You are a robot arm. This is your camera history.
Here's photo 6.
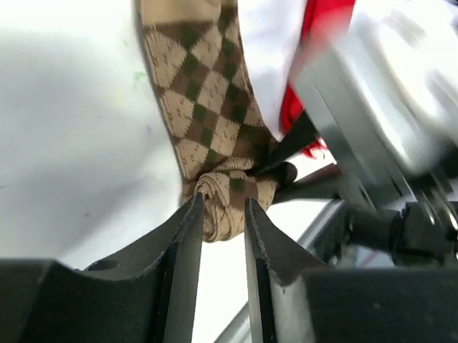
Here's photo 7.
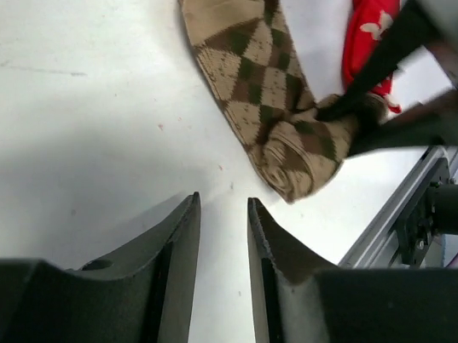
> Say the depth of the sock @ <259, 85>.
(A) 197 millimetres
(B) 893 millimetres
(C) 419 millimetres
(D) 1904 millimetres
A
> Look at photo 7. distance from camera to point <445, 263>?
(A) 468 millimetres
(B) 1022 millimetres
A
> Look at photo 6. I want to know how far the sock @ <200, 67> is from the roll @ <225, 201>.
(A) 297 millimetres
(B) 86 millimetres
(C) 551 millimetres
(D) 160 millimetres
B
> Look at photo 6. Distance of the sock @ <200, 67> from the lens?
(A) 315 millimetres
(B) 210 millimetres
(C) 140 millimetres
B
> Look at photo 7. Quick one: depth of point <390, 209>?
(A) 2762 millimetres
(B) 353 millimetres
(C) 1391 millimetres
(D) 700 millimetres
B
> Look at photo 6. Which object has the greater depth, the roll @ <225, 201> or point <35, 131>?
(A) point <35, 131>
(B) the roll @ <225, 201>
B
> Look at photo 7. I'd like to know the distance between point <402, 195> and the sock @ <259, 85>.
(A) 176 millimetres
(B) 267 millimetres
B
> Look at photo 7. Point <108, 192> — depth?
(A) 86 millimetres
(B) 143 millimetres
B
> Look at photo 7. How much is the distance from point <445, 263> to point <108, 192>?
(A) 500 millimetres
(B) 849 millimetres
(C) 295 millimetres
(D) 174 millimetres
A
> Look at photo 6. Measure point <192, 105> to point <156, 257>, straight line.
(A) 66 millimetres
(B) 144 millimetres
B
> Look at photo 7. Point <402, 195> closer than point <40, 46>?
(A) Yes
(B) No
B
